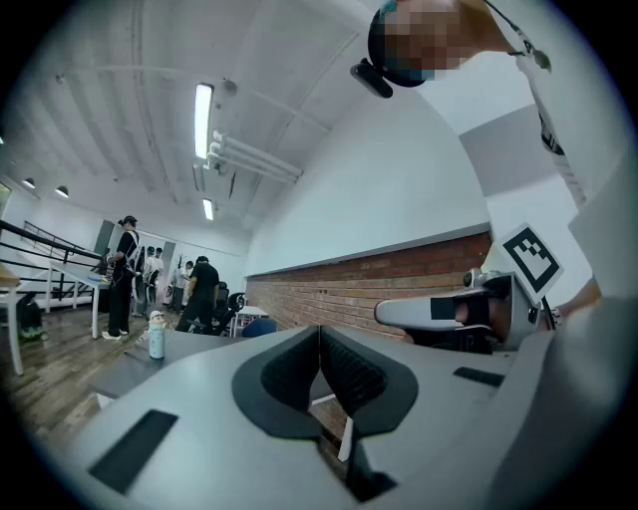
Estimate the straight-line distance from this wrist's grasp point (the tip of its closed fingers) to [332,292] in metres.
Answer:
1.134

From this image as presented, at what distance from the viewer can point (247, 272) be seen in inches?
173.85

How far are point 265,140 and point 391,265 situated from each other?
2698mm

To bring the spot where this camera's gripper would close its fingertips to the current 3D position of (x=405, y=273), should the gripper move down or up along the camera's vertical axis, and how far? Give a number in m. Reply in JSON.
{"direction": "down", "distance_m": 0.053}

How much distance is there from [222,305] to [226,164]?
10.347ft

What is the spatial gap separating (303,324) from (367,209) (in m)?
1.216

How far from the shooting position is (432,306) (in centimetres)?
11.1

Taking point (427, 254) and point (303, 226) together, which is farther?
point (303, 226)

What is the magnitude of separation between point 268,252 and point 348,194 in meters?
1.952

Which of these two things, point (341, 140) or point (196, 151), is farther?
point (196, 151)

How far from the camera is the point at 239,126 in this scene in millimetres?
1774

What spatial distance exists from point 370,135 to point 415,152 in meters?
0.553

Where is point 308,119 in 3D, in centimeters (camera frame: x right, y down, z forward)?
(-13.9, -169.3, 150.9)

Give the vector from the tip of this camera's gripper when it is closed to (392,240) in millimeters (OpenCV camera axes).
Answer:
(359, -121, 607)

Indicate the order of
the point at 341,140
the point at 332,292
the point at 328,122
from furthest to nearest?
the point at 328,122 > the point at 341,140 > the point at 332,292

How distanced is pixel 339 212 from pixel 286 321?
142.8 cm

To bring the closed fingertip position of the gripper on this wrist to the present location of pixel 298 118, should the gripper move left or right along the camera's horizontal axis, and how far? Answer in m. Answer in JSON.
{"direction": "left", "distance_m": 0.290}

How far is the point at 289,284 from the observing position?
192.9 centimetres

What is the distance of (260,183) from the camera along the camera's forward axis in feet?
9.863

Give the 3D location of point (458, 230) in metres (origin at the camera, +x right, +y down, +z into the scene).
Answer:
(0.551, -0.093, 0.472)

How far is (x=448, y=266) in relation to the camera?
0.578m

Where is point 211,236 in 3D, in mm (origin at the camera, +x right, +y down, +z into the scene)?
(-4043, -655, 4937)

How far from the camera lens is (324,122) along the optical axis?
5.434ft

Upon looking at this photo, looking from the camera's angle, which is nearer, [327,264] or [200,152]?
[327,264]

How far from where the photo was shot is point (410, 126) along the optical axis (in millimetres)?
712

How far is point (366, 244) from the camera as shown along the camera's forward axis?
0.856 m

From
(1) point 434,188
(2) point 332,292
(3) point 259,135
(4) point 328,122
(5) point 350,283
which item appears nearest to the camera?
(1) point 434,188
